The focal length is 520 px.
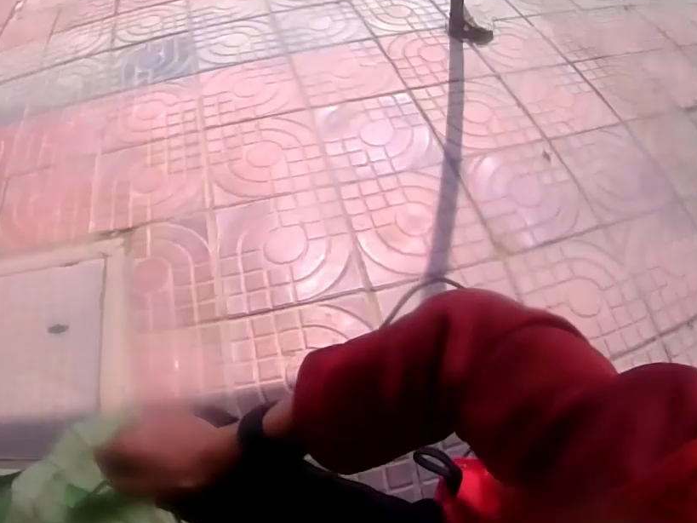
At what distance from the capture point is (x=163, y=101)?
5.242 ft

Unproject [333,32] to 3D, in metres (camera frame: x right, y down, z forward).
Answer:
(-0.020, -0.873, 1.899)

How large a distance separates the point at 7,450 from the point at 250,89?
1.31 m

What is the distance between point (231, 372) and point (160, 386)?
148 millimetres

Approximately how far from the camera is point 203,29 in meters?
1.91

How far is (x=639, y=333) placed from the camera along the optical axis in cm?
111.8

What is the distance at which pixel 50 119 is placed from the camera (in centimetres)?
156.1

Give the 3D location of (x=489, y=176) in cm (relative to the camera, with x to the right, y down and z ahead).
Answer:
(40.5, -22.1, 142.3)

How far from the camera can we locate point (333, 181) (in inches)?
54.30

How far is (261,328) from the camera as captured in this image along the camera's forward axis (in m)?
1.10

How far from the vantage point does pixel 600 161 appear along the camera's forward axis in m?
1.51

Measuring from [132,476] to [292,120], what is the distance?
1.31 m

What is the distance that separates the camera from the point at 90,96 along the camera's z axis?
1.64 meters

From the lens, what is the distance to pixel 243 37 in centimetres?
187.0

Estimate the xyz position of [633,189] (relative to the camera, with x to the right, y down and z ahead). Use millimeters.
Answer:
(920, -183, 1463)
